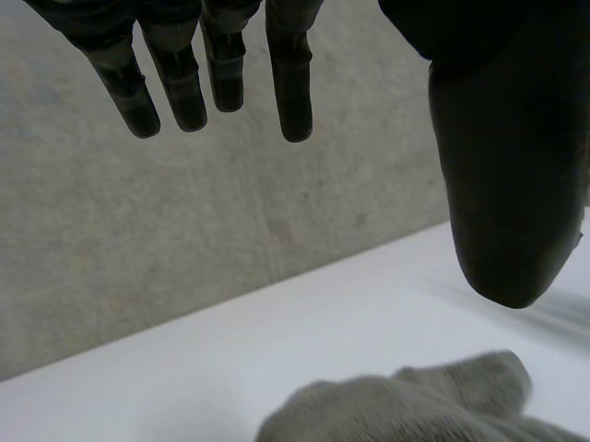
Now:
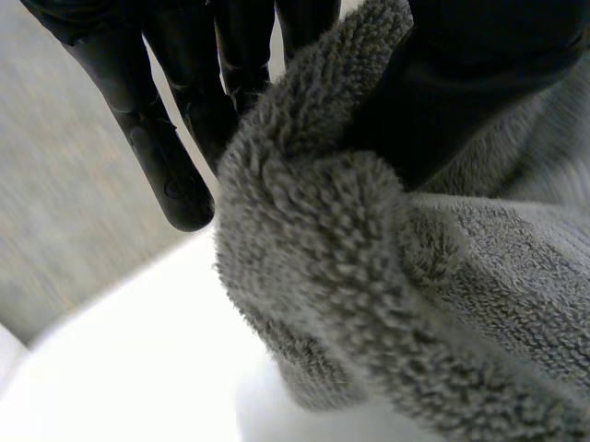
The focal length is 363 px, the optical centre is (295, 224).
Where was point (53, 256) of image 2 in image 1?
out of view
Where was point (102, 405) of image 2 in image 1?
out of view
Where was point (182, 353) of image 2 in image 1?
out of view
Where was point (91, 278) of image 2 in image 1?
[24, 351]
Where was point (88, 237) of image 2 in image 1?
[37, 306]
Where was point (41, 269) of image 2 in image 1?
out of view
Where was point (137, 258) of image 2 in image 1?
[83, 339]
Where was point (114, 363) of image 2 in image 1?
out of view
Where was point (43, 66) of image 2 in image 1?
[57, 136]
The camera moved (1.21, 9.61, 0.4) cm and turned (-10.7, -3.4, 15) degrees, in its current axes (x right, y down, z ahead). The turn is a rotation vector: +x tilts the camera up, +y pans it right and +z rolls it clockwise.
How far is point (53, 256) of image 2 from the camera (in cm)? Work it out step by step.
Same point in image 1: out of view, so can't triangulate
Estimated depth ≈ 59.0 cm
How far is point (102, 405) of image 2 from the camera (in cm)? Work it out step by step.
Same point in image 1: out of view, so can't triangulate
Estimated depth ≈ 35.9 cm
